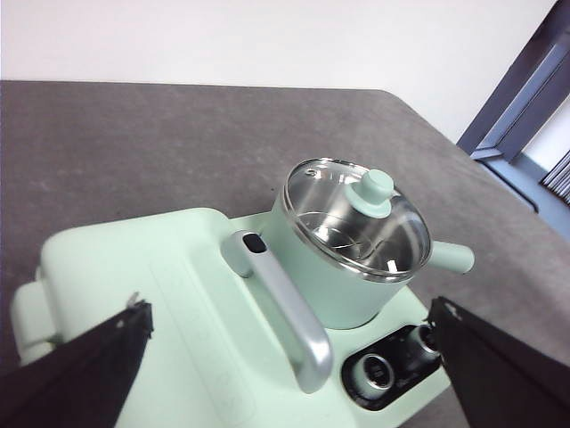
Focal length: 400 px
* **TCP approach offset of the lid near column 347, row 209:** 25.3 centimetres
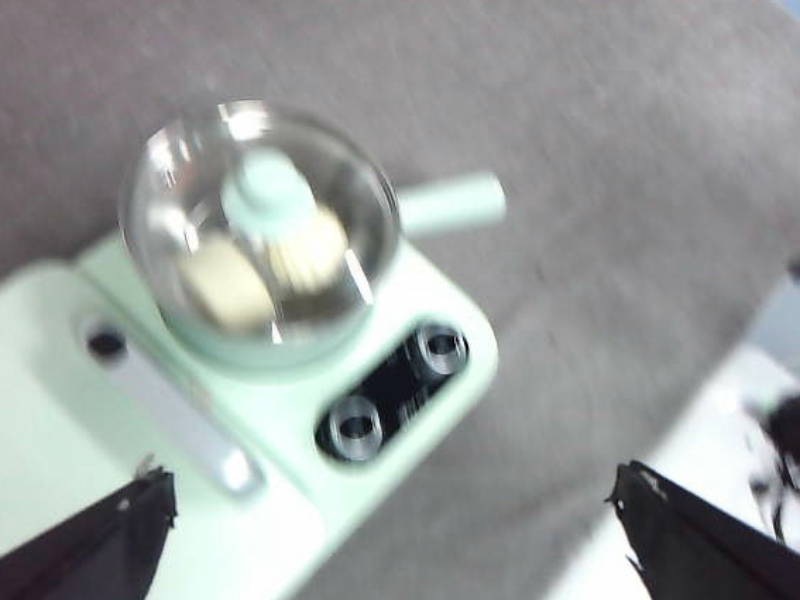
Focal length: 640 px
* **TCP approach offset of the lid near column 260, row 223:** 24.0 centimetres
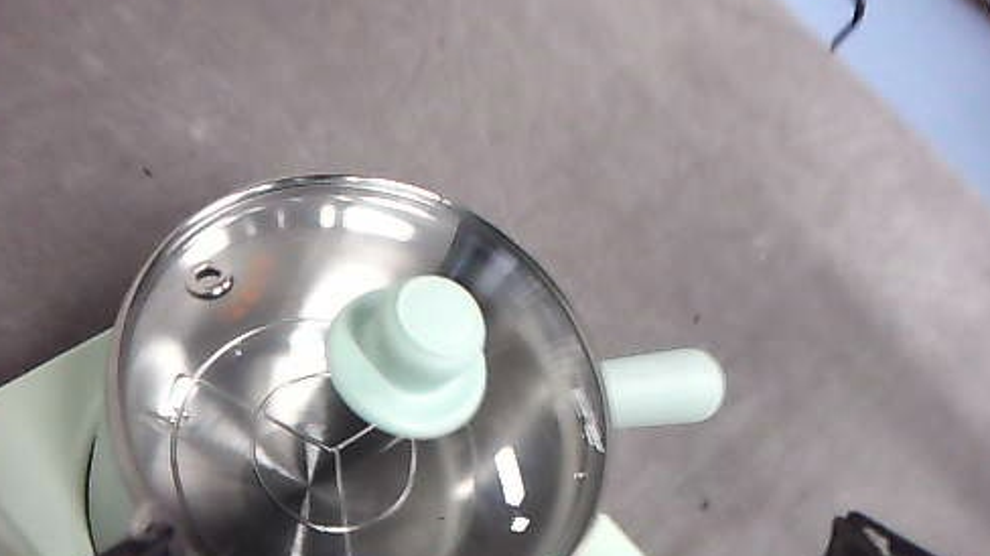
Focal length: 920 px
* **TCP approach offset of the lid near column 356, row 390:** 13.0 centimetres
